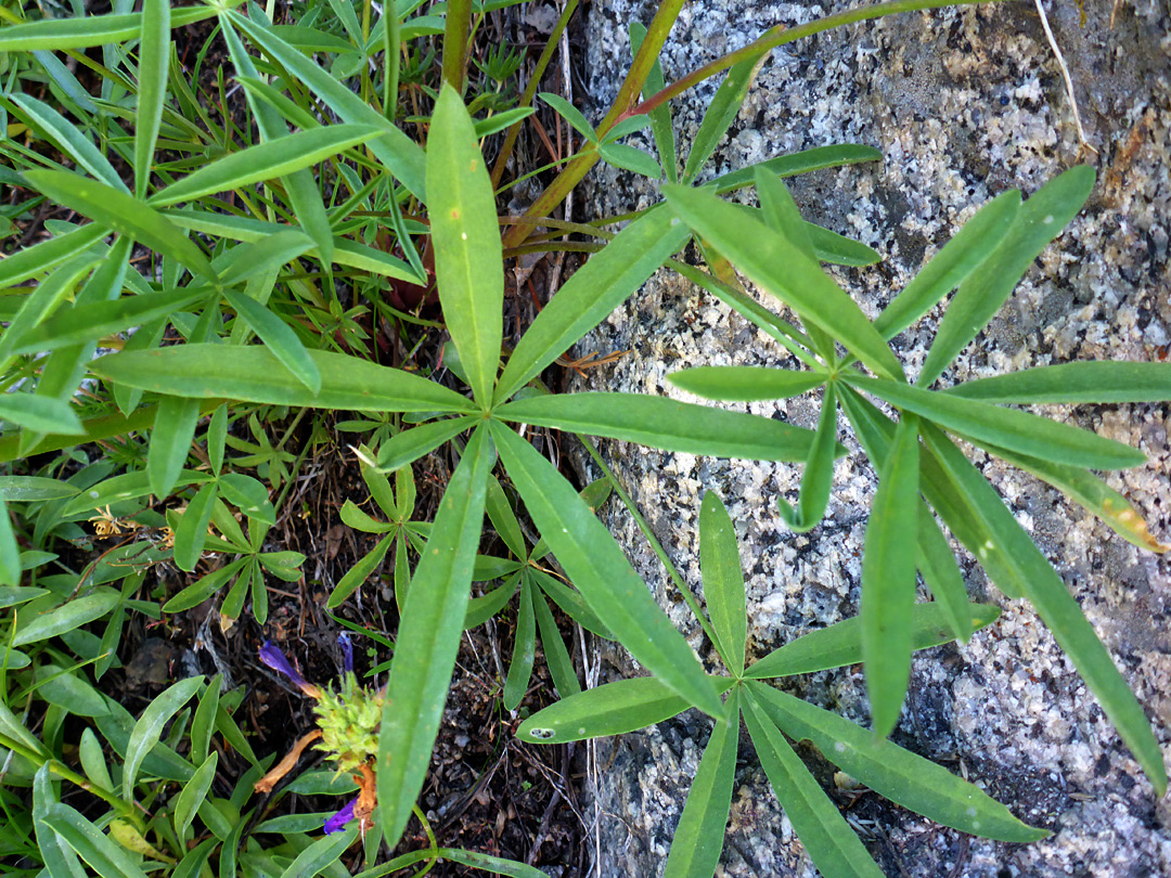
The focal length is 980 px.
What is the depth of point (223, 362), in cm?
14.6
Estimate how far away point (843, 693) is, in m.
0.199
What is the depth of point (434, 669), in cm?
14.4
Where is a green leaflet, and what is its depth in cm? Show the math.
Position in the image: (430, 638)
Edges: (385, 838), (477, 430)
Span in the image = sqrt((477 - 385)^2 + (838 - 430)^2) = 418 px
Real span: about 6.2 cm
Depth = focal length * real span / span in the image = 980 * 6.2 / 418 = 14.5 cm
